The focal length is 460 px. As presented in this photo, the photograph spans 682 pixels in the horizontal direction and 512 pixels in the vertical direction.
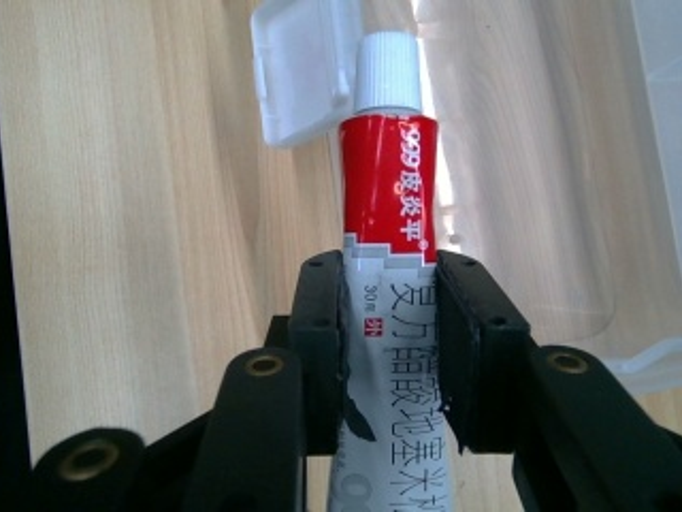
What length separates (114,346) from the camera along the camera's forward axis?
243 millimetres

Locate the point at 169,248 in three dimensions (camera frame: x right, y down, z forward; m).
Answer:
(-0.093, -0.004, 0.253)

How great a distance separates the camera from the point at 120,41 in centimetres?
26.1

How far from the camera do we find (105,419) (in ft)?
0.784

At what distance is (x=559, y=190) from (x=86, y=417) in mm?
304

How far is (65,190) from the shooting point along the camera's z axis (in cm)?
24.7

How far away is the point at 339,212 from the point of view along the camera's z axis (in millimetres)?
271

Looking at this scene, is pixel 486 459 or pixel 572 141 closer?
pixel 486 459

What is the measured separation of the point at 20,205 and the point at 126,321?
0.081 m

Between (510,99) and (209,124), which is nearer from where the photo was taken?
(209,124)

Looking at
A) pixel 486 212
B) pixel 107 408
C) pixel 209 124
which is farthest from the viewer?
pixel 486 212

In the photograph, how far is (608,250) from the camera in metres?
0.297

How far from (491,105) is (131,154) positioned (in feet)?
0.717

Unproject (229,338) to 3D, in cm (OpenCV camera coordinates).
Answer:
(-6.1, 4.5, 25.3)

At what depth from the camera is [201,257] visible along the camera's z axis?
0.256 meters

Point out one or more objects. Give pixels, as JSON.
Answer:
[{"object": "tube", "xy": [388, 193]}]

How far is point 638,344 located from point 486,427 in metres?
0.283

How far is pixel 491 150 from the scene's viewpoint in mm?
291
